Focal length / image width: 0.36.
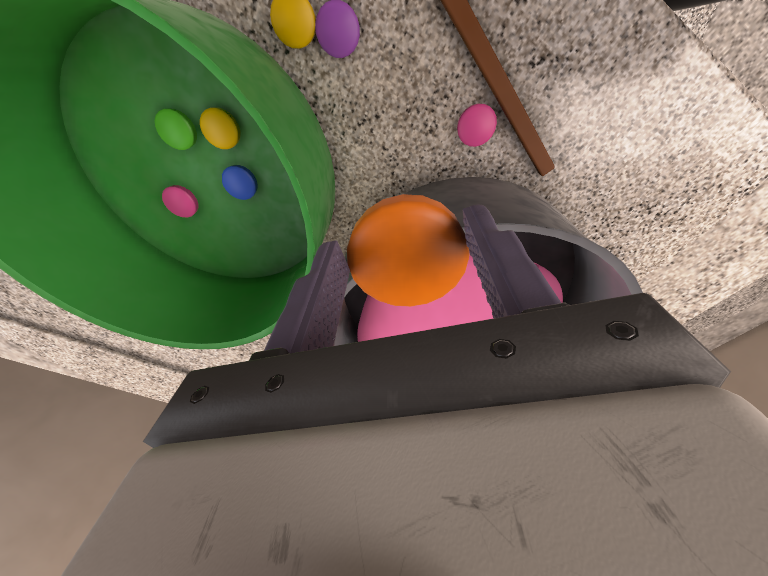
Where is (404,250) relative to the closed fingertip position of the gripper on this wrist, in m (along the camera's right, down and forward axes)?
(0.001, 0.005, -0.002)

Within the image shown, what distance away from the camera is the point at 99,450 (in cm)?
186.6

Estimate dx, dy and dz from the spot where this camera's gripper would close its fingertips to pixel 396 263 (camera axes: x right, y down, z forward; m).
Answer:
(-0.003, 0.011, 0.003)

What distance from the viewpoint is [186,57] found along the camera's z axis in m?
0.465

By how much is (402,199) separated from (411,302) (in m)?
0.059

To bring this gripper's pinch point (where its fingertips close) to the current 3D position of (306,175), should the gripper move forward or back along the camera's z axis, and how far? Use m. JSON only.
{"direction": "forward", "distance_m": 0.257}

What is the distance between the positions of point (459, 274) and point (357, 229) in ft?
0.192

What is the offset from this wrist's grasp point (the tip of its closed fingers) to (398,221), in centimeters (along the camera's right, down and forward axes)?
(-0.2, -0.8, -1.1)

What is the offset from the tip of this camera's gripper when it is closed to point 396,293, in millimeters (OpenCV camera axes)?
(-2, 27, 16)

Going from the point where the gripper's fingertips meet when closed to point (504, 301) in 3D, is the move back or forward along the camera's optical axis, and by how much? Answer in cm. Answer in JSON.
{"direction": "back", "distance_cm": 6.6}

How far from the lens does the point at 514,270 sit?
9.3 cm

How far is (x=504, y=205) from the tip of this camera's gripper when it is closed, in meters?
0.364

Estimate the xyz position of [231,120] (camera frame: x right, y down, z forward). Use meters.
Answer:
(-0.261, -0.287, 0.505)

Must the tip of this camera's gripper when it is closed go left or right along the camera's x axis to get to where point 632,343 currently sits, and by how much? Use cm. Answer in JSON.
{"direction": "right", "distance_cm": 3.4}

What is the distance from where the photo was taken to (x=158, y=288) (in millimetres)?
629

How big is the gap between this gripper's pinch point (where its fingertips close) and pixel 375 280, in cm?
2.6

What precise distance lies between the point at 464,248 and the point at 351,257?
58 mm

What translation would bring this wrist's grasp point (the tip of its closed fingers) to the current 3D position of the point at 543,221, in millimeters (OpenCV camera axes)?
(219, -71, 272)

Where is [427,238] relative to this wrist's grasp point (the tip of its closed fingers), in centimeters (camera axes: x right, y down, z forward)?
(1.2, 0.0, -0.7)

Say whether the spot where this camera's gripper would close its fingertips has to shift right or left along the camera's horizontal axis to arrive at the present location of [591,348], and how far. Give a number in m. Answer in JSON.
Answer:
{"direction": "right", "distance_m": 0.028}
